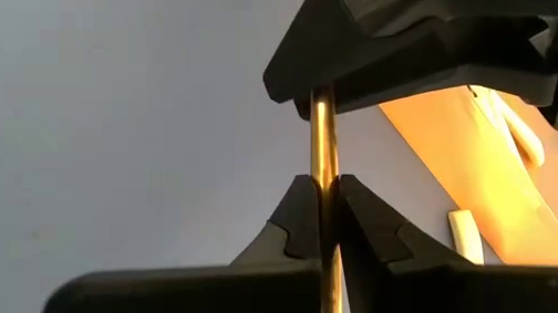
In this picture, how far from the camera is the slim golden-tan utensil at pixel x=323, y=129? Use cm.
Around 10.9cm.

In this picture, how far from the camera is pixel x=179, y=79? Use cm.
Around 17.7cm.

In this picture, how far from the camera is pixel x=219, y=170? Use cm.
Around 18.3cm.

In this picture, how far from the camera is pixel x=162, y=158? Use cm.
Around 16.8cm.

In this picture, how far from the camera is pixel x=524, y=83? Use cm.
Around 11.7cm.

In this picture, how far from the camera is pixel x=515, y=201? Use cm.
Around 25.1cm.

